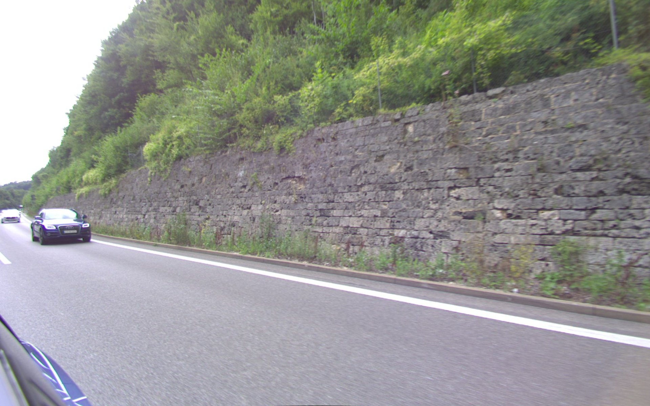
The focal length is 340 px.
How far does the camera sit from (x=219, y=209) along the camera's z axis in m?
13.0

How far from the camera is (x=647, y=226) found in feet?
16.5

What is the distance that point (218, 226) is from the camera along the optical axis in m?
12.8

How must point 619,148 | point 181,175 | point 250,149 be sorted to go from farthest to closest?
point 181,175 > point 250,149 > point 619,148

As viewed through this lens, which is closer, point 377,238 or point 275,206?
point 377,238

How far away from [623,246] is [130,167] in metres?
25.2

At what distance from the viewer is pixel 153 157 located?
64.0ft

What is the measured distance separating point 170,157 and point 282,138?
8.90 meters

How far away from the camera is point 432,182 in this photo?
745 cm

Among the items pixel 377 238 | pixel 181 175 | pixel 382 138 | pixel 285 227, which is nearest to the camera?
pixel 377 238

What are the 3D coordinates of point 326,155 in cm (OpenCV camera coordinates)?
(18, -129, 979)

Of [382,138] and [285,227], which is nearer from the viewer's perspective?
[382,138]

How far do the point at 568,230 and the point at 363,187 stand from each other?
4.36 meters

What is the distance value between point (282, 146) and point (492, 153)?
6.51m

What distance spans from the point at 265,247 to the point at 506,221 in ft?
20.3

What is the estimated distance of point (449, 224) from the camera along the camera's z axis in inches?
276

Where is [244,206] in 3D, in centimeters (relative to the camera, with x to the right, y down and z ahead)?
(-266, 18, 1191)

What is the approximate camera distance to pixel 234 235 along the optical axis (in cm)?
1178

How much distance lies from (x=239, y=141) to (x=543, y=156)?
989 centimetres

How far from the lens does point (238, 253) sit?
1047 centimetres

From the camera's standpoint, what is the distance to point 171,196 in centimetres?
1617

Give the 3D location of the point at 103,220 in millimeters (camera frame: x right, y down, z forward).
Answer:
(-15166, 1261, 23609)
